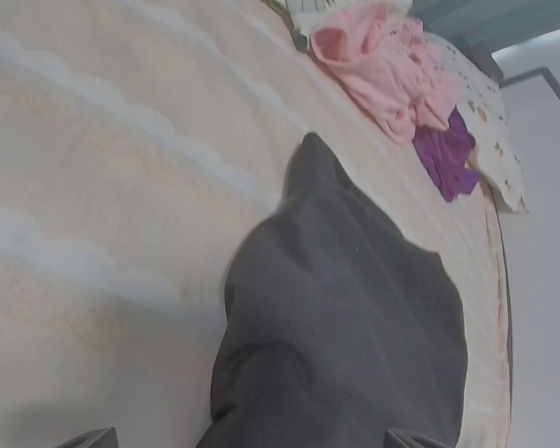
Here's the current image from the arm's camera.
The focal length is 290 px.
far object point x=283, y=243 vs point x=165, y=392 - point x=283, y=243
additional distance point x=412, y=329 beyond point x=185, y=426 - 0.096 m
Euclidean distance point x=165, y=392 to point x=387, y=318 - 0.134 m
real distance point x=185, y=426 to point x=92, y=108 - 0.142 m
measured distance point x=283, y=243 to point x=440, y=297 - 0.172 m
